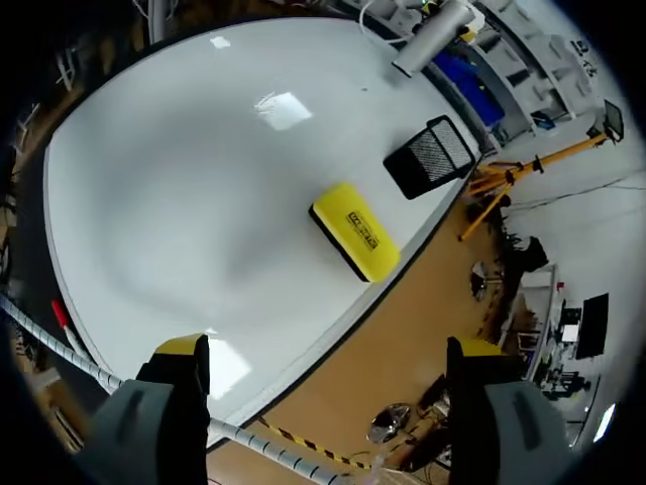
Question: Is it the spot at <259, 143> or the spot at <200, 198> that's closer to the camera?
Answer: The spot at <200, 198>

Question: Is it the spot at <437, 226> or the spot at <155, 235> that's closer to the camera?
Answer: The spot at <155, 235>

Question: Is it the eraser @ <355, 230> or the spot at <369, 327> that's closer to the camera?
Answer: The eraser @ <355, 230>

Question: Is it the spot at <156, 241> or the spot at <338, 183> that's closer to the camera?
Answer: The spot at <156, 241>

